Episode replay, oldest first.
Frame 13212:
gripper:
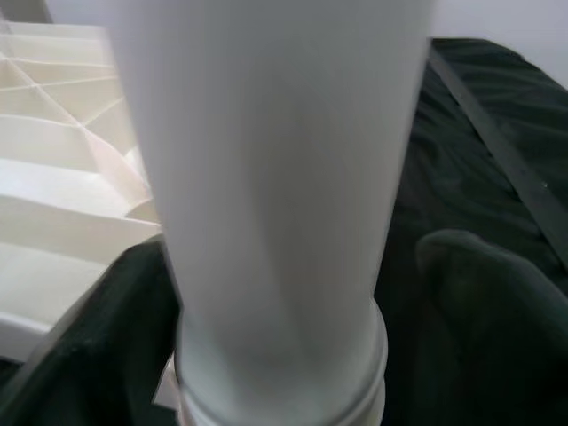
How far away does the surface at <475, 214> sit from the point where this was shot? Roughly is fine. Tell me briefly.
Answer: 17 cm.
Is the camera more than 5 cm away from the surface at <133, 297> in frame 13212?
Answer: yes
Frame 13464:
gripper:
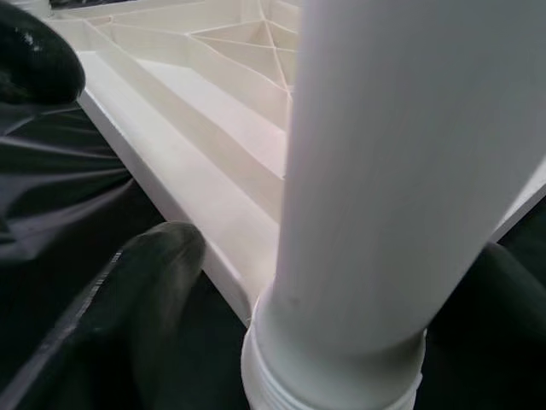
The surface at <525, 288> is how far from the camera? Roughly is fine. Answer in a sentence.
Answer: The depth is 6 cm.
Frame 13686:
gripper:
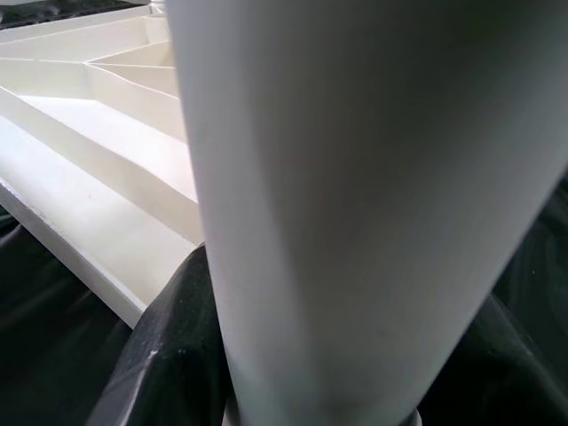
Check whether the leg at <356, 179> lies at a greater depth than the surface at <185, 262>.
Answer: no
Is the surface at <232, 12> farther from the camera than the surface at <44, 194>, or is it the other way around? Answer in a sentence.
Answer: The surface at <44, 194> is further.
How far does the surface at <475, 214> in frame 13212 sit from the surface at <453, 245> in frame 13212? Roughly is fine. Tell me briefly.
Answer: Approximately 10 cm.
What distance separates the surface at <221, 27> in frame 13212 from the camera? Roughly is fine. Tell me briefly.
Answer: 4 cm.
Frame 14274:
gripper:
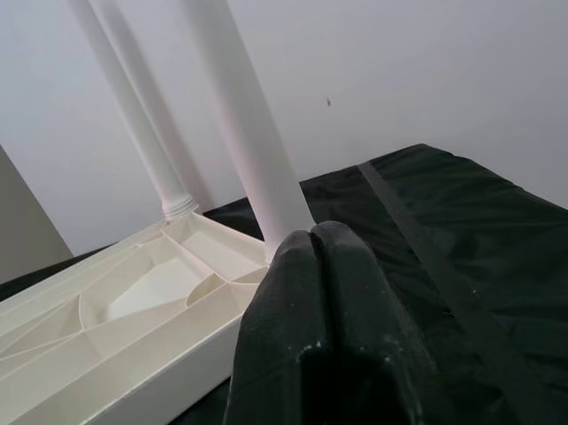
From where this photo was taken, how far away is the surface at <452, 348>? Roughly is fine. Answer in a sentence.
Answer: I'd say 18 cm.
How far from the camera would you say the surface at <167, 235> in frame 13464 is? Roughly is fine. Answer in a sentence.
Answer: It's roughly 8 cm from the lens.
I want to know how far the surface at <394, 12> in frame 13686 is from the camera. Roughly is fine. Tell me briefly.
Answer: Maybe 4 cm.
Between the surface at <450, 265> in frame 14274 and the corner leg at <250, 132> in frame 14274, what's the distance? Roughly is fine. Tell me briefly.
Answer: Close to 16 cm.
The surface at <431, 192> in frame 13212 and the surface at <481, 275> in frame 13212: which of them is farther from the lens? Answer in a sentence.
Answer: The surface at <431, 192> in frame 13212 is the more distant one.
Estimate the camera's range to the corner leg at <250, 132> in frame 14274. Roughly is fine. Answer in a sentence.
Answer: The camera is 23 cm from the corner leg at <250, 132> in frame 14274.
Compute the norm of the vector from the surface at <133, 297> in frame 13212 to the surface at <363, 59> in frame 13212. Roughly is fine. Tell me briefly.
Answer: Looks like 5 cm.
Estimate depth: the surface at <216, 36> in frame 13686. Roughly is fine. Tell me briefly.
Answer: Depth: 5 cm.
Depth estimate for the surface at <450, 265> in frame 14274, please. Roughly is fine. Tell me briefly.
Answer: 24 cm or so.
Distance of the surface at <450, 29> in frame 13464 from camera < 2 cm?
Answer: no
